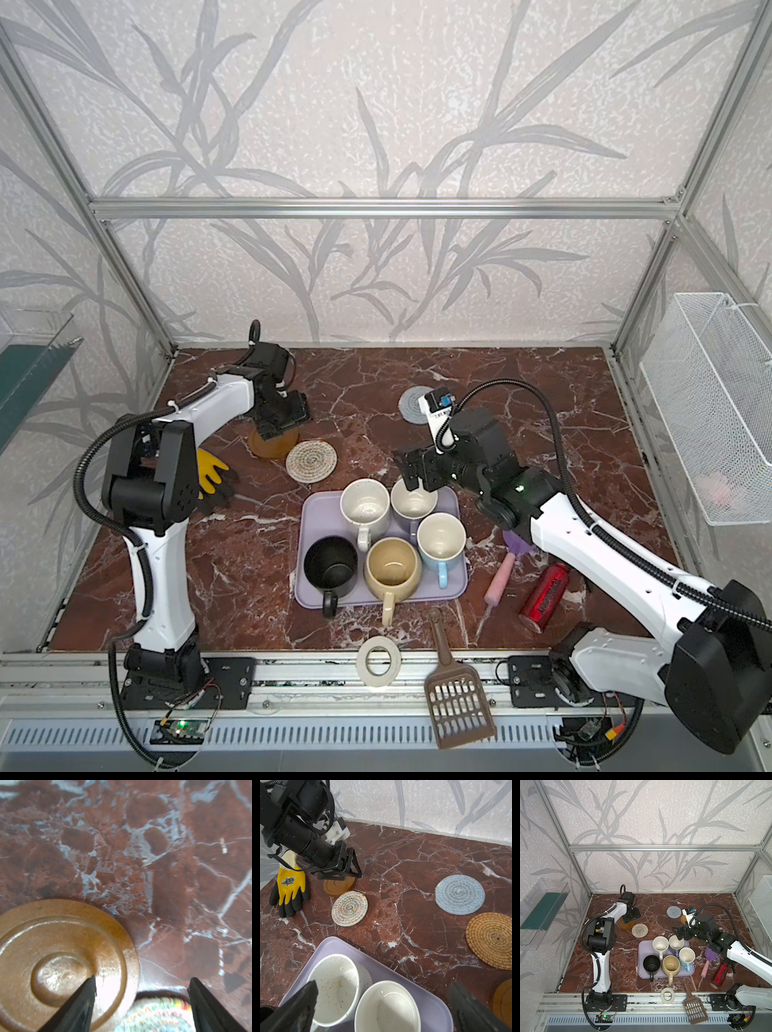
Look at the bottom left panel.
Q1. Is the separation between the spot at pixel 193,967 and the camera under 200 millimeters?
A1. Yes.

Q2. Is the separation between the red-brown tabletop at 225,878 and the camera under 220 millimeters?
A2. Yes.

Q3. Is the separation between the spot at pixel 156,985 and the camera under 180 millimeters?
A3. Yes.

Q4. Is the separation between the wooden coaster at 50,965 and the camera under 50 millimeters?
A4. No.

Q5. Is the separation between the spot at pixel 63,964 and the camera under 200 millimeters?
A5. Yes.

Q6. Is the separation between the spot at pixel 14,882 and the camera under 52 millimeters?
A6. No.

